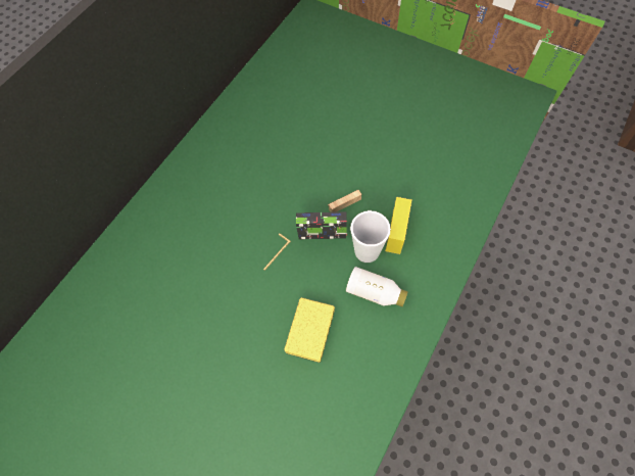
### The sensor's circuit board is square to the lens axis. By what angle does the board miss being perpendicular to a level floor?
65°

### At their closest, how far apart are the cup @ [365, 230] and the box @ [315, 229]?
1.8 centimetres

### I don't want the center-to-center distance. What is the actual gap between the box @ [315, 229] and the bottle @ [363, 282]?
7.4 centimetres

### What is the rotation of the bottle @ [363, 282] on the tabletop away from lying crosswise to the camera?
23°

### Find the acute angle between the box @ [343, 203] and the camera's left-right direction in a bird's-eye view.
28°

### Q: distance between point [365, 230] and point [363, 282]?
10.9 centimetres

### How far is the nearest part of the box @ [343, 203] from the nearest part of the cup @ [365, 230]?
8.0 centimetres

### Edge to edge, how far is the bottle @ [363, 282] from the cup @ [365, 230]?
2.3 centimetres

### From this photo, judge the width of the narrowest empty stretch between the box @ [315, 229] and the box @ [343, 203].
3.2 centimetres

